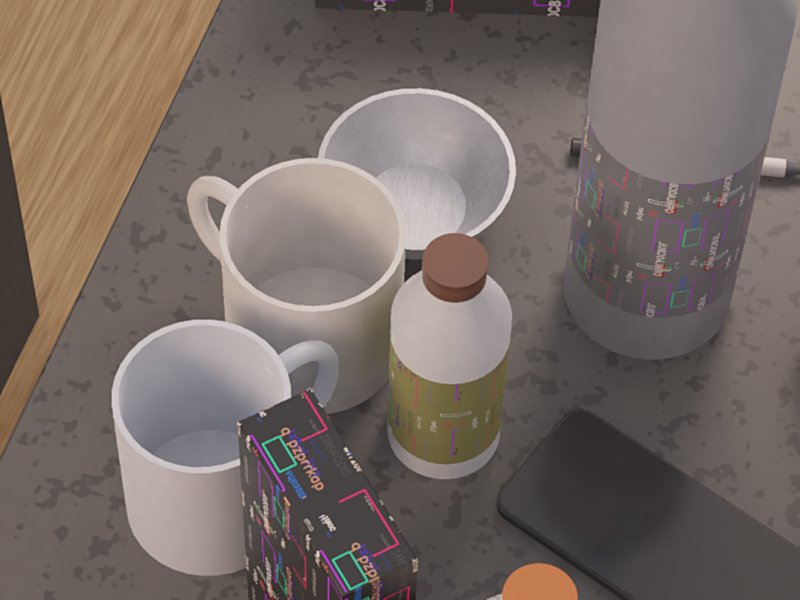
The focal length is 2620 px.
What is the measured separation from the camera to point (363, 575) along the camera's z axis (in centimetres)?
107.1

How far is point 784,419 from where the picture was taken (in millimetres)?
1329

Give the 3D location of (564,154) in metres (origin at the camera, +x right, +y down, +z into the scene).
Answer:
(0.089, -0.079, 1.417)

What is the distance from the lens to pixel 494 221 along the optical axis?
1.350 metres

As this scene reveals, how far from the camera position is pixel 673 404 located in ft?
4.371

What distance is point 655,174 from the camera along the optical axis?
3.985 ft

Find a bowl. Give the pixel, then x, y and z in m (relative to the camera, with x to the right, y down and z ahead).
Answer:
[428, 160], at (0.015, -0.075, 1.406)

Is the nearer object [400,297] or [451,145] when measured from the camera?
[400,297]

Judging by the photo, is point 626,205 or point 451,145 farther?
point 451,145

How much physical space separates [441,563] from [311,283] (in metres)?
0.174

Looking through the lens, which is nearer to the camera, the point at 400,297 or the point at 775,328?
the point at 400,297

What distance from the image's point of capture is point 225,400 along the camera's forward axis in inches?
50.73

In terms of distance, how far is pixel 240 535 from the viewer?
1247mm

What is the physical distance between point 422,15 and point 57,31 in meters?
1.123

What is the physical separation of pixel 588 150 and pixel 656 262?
6.8 cm

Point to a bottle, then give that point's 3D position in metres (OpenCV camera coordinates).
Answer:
[448, 361], at (0.023, 0.029, 1.215)

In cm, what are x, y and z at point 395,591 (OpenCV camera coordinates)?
(-0.2, 12.1, 108.9)

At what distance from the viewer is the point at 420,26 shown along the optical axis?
146.3 cm
